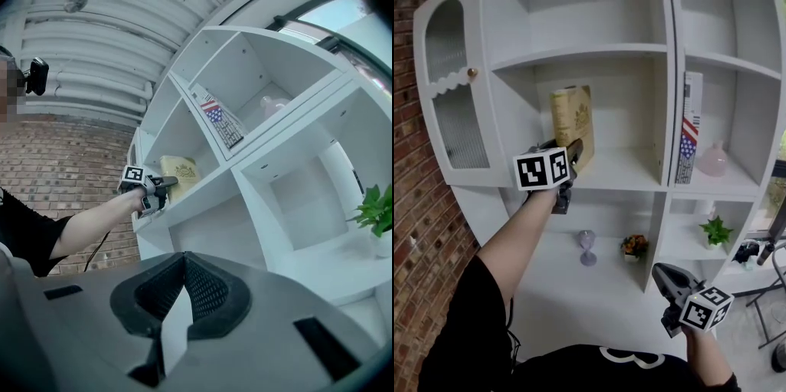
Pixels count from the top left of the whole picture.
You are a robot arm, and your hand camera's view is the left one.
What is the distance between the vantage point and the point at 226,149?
21.2cm

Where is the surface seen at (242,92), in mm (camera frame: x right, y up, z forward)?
(193, 397, 349)

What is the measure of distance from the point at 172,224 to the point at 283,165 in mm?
677

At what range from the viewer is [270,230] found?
0.19m

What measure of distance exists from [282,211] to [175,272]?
393 millimetres

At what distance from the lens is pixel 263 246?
0.534 feet

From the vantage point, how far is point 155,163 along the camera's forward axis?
60.4cm

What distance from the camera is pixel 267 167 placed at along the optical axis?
0.22 m

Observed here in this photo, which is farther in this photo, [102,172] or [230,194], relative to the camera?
[102,172]

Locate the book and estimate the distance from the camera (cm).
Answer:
[182, 171], 46.3 cm

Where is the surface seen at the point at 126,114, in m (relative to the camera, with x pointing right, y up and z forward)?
(-0.764, 0.919, 0.992)

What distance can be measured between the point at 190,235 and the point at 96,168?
89.7 cm

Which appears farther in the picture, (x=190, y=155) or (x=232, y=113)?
(x=190, y=155)

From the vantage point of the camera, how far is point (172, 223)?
65.7cm

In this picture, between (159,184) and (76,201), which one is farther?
(76,201)

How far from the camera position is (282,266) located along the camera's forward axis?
174mm

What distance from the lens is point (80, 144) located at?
2.236 ft

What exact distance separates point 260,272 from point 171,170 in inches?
16.67
